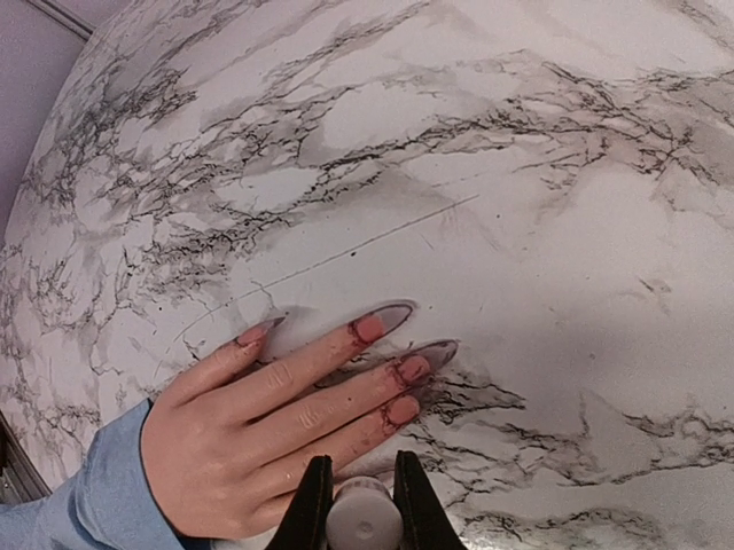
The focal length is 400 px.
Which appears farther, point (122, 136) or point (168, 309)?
point (122, 136)

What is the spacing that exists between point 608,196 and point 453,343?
87mm

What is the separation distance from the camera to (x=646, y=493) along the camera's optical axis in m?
0.102

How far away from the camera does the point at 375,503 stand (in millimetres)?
68

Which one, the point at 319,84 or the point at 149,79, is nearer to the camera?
the point at 319,84

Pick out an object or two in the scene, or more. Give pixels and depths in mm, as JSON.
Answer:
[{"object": "nails", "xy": [388, 321], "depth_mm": 163}, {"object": "white cap", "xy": [362, 523], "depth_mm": 63}]

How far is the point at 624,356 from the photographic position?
0.392 feet

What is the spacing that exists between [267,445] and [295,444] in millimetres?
11

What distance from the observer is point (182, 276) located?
0.753ft

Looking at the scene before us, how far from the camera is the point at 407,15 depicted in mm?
206

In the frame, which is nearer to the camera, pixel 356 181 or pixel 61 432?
pixel 356 181

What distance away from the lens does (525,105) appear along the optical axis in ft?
0.525

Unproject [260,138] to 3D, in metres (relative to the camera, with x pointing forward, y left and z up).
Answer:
(0.229, 0.059, 0.082)

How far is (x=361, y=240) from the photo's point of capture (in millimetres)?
180

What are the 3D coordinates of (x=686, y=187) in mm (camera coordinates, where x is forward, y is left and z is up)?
(120, -134, 34)

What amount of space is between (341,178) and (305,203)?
23 millimetres

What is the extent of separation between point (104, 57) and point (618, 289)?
68.4 centimetres

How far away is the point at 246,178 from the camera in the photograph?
22.6 cm
